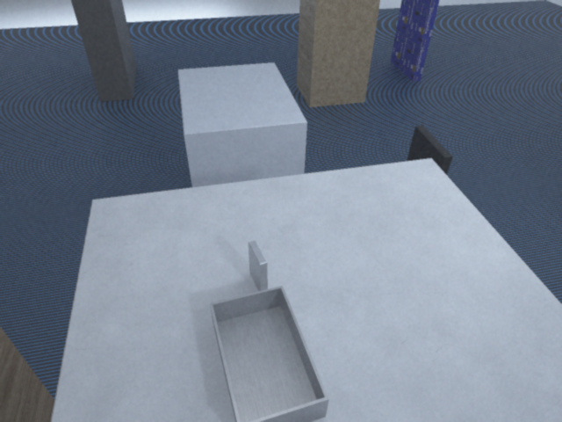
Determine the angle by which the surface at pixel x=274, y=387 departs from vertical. 90°
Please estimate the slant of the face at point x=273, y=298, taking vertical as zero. 0°
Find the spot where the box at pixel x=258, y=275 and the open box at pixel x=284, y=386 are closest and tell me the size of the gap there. 0.9 inches
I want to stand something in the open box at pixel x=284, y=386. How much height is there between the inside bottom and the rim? 1.5 inches
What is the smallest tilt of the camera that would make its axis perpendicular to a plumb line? 41°
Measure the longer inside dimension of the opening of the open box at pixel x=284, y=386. 5.7 inches
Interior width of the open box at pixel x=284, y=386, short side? 3.4 inches
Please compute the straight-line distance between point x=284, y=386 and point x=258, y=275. 5.5 inches
